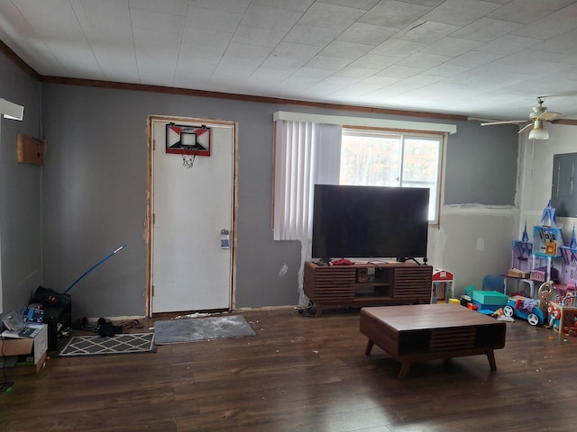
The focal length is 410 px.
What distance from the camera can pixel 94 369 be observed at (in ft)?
10.4

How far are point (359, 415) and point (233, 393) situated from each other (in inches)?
33.8

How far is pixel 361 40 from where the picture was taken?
2850mm

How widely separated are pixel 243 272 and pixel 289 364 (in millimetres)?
1610

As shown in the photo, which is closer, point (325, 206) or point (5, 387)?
point (5, 387)

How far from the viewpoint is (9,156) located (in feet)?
10.9

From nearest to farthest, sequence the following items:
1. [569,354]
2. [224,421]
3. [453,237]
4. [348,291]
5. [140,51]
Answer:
[224,421]
[140,51]
[569,354]
[348,291]
[453,237]

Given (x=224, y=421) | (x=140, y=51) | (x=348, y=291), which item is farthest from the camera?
(x=348, y=291)

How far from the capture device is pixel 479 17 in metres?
2.39

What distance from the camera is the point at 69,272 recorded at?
166 inches

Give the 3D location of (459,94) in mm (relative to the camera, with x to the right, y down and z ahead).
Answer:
(1794, -1273, 4324)

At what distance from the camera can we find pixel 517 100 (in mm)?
4438

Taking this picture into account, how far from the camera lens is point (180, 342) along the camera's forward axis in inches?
148

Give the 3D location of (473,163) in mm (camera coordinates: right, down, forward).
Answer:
(2520, -717, 5602)

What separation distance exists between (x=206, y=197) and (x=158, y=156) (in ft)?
2.21

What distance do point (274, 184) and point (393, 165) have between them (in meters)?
1.63

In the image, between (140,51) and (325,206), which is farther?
(325,206)

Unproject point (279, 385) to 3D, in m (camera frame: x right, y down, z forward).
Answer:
(-0.06, 1.23, 2.99)

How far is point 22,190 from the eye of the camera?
11.9 ft

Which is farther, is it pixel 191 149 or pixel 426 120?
pixel 426 120

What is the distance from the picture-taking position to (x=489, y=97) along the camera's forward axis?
4.38m

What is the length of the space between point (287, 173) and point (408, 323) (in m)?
2.29

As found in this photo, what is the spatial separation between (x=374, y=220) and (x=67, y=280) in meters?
3.39
